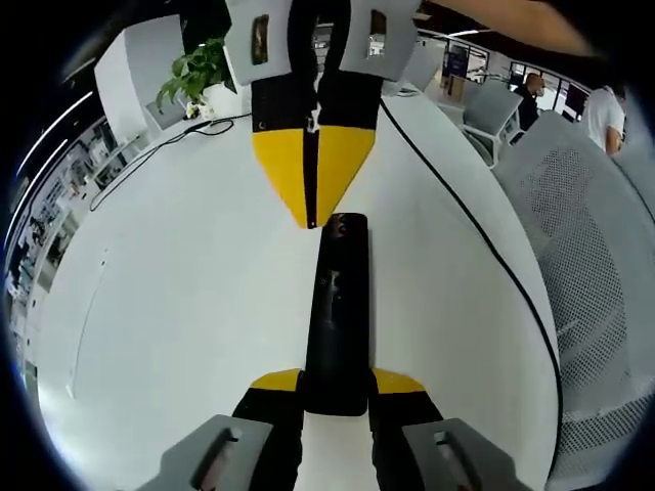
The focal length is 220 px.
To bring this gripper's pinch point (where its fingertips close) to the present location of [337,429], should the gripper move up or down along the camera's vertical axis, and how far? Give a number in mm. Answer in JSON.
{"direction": "down", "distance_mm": 57}

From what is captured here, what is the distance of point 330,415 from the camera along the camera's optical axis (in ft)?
0.37

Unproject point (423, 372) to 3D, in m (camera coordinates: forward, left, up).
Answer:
(0.124, -0.057, -0.076)

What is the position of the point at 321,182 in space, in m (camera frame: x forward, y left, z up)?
(0.078, 0.006, 0.029)

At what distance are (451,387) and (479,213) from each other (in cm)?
18.1

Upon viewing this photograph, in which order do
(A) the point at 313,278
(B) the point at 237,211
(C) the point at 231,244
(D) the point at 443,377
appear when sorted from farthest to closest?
(B) the point at 237,211 > (C) the point at 231,244 > (A) the point at 313,278 > (D) the point at 443,377

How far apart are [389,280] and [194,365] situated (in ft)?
0.55

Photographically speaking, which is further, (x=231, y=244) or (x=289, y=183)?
(x=231, y=244)

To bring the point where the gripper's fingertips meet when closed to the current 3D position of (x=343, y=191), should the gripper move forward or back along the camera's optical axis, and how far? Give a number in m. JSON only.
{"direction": "back", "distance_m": 0.043}

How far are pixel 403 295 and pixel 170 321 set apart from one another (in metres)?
0.20

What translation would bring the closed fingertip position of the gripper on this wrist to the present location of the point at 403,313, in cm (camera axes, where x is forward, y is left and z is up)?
(2.4, -4.9, 1.2)

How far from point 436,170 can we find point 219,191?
0.28 m

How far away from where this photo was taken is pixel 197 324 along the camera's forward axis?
0.475ft

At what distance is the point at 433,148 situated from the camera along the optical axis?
0.28m

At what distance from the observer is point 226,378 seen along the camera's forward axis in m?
0.12

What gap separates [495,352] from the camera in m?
0.12

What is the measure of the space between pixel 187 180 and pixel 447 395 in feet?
1.38

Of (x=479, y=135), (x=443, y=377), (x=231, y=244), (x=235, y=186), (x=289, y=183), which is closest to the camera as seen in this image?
(x=289, y=183)

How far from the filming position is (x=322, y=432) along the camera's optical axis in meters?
0.11

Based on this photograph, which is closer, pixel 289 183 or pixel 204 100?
pixel 289 183

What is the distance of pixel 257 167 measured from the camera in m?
0.27

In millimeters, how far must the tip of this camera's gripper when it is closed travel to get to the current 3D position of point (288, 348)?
36

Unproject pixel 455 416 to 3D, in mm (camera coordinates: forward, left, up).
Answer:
(104, -81, -108)

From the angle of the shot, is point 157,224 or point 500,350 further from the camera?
point 157,224

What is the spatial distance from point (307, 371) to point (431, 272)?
0.393 ft

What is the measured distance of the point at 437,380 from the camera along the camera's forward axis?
120mm

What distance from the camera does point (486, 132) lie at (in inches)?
37.14
